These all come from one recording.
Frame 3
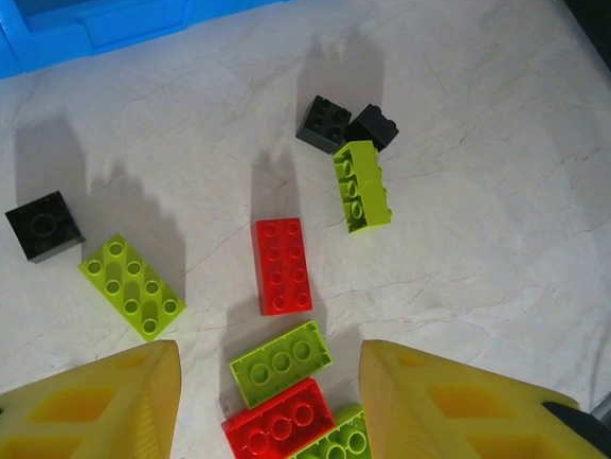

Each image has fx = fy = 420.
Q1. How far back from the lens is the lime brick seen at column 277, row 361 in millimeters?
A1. Depth: 273 millimetres.

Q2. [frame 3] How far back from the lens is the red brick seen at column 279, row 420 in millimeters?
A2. Roughly 254 millimetres from the viewpoint.

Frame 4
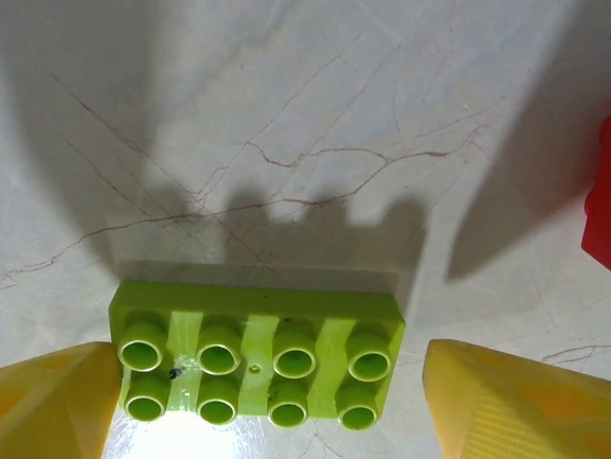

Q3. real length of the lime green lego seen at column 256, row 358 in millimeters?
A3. My estimate is 57 millimetres.

